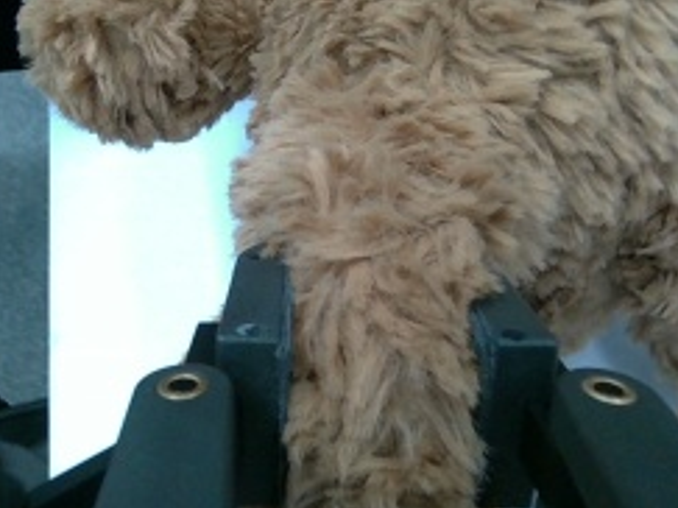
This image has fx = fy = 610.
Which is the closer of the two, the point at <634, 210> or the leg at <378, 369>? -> Of the point at <634, 210> and the leg at <378, 369>, the camera is closer to the leg at <378, 369>.
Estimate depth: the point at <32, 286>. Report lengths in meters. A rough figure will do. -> Relative to the camera, the point at <32, 286> sits at a depth of 1.07 m.
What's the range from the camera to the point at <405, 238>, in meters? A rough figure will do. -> The distance from the camera to the point at <405, 238> is 0.08 m.
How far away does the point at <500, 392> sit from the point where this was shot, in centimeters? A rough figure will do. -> The point at <500, 392> has a depth from the camera of 8 cm.
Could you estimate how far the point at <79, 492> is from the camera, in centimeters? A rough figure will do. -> Seen from the camera, the point at <79, 492> lies at a depth of 6 cm.
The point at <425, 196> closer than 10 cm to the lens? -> yes
